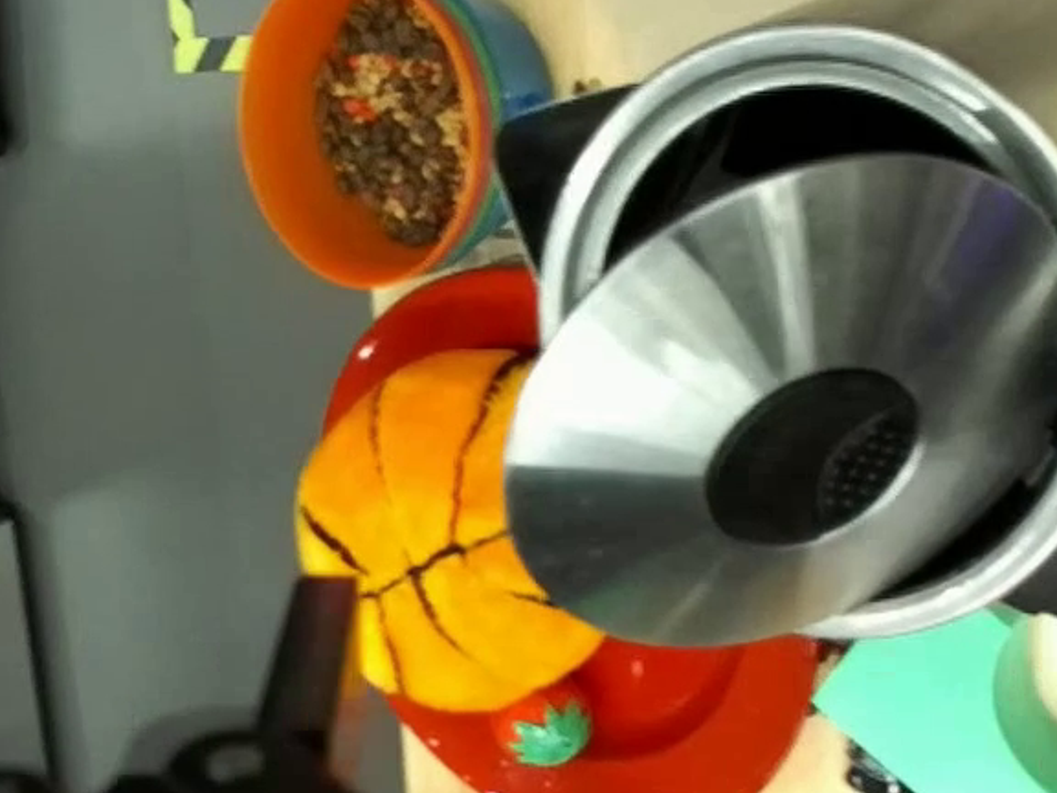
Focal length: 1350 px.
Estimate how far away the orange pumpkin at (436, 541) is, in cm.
52.9
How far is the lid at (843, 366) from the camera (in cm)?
21.9
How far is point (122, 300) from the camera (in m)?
2.374
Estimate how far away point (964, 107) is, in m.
0.221
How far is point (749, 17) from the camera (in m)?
0.463
